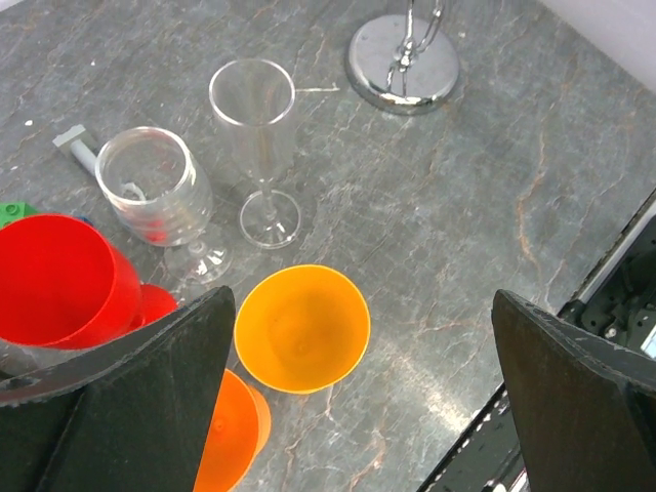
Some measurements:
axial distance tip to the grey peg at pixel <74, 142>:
28.7 centimetres
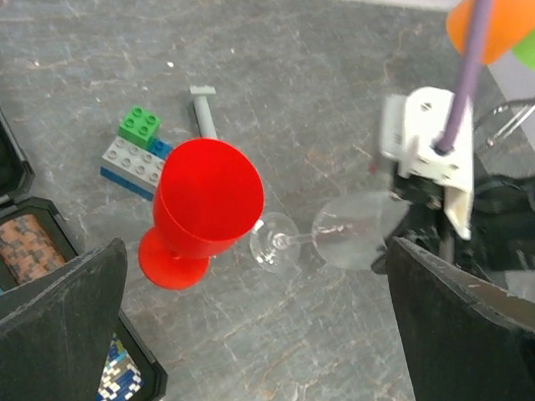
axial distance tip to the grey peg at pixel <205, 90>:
35.7 centimetres
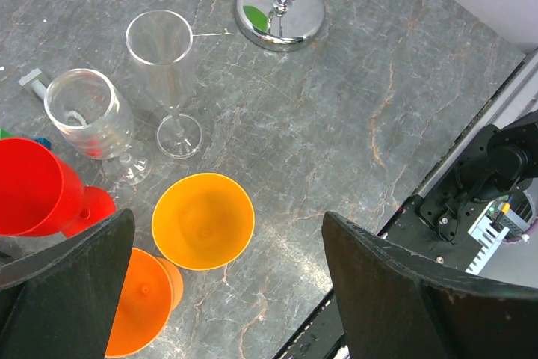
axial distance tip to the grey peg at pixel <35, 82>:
30.3 centimetres
